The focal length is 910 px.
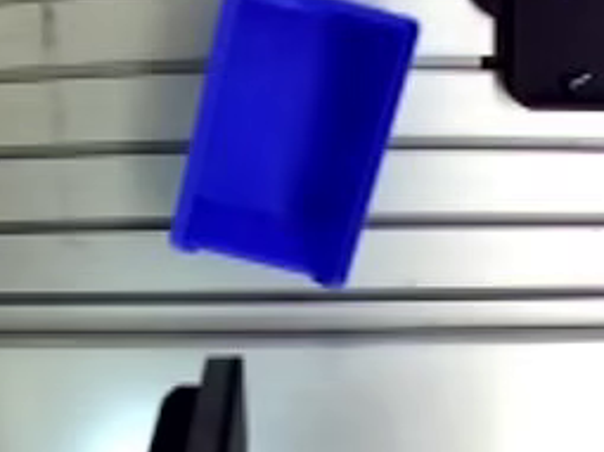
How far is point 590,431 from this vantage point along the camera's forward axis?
60.5 cm

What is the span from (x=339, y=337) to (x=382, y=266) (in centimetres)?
5.5

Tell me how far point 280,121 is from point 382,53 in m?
0.078

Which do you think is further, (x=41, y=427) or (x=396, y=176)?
(x=41, y=427)

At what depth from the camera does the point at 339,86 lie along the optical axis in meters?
0.544

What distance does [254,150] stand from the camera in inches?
21.94

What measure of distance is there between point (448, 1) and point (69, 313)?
317 millimetres

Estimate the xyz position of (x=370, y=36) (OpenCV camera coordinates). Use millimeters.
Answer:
(40, -112, 529)

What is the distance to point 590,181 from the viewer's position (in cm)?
56.1

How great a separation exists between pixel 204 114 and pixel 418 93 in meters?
0.142

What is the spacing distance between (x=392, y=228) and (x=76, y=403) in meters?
0.243

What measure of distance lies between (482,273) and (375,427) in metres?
0.127

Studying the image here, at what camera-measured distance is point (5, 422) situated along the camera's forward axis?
1.990ft

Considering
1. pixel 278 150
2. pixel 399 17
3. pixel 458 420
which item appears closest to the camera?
pixel 399 17

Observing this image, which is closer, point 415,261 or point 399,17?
point 399,17

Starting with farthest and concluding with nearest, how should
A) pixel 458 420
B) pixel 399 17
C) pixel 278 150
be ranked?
pixel 458 420 → pixel 278 150 → pixel 399 17

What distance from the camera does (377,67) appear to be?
0.517 m

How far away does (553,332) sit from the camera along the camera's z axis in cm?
59.0

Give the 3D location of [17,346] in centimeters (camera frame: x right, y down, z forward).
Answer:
(-19.2, 8.0, 59.0)

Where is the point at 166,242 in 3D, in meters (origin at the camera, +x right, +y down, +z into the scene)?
(-0.086, 0.010, 0.576)

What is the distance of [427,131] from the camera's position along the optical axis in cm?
55.4

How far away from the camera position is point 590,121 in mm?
549
